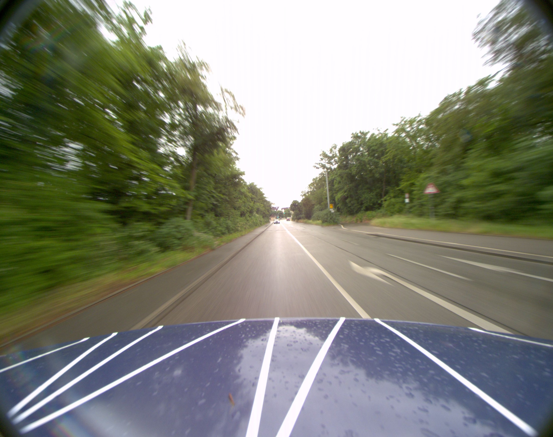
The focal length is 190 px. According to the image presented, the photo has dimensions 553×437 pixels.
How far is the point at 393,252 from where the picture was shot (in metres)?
8.24

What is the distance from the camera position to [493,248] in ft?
24.3

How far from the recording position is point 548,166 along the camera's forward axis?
8.23 metres

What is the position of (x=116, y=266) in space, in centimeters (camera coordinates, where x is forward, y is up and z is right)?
(610, -145, -507)

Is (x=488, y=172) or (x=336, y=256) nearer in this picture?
(x=336, y=256)

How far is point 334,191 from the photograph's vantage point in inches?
1808

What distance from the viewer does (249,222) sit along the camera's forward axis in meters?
29.1

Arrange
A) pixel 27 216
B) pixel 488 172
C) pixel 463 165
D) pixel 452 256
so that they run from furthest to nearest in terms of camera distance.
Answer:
1. pixel 463 165
2. pixel 488 172
3. pixel 452 256
4. pixel 27 216

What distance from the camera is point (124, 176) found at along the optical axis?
24.1ft

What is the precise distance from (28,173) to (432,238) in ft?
55.4

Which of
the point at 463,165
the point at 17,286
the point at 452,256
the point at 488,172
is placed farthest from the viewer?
the point at 463,165

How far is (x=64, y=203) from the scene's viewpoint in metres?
5.33

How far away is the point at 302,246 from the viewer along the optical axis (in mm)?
11341

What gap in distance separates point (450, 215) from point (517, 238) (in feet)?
20.3

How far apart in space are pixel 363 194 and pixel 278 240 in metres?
25.9

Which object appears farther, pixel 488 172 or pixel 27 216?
pixel 488 172

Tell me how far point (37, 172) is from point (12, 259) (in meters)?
2.92

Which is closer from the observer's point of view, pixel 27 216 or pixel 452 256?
pixel 27 216

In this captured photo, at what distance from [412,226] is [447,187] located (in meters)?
3.90

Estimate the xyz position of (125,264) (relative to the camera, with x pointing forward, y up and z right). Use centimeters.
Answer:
(642, -144, -503)

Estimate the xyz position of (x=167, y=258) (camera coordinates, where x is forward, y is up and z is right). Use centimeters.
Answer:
(786, -154, -444)

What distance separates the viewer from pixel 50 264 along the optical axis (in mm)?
4222

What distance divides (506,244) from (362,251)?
17.5ft
